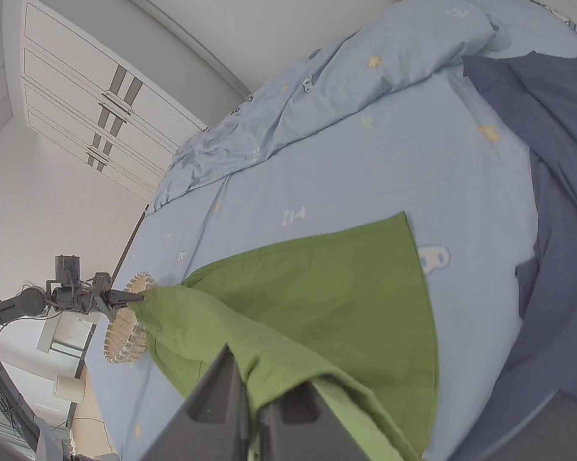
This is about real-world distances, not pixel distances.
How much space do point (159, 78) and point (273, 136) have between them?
99.4 centimetres

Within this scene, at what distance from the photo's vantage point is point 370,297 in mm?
239

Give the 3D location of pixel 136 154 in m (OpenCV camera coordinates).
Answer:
(-1.232, -0.637, 1.478)

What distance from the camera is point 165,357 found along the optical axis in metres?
0.370

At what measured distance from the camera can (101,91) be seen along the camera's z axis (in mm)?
933

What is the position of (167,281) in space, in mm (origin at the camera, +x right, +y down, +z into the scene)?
(-352, 153, 579)

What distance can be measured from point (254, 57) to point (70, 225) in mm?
2818

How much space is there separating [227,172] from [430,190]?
570 millimetres

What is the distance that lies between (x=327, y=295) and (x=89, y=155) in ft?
8.096

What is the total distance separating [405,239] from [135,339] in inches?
22.25

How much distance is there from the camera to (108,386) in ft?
1.623

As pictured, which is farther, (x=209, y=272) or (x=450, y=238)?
(x=209, y=272)

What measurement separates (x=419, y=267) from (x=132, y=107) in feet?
5.331

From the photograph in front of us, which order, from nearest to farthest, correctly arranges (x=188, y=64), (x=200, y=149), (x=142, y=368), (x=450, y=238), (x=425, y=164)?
(x=450, y=238)
(x=425, y=164)
(x=142, y=368)
(x=200, y=149)
(x=188, y=64)

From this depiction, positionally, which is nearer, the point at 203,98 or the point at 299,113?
the point at 299,113

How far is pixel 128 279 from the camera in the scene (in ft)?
2.760

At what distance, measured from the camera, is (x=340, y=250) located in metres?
0.303

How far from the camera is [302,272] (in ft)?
1.040

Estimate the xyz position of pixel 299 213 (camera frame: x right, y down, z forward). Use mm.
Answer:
(20, -29, 395)

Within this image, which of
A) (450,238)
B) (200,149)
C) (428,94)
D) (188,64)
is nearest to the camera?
(450,238)

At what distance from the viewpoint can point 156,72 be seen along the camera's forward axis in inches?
36.74

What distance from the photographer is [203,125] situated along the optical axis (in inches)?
46.57

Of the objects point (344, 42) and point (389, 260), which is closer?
point (389, 260)
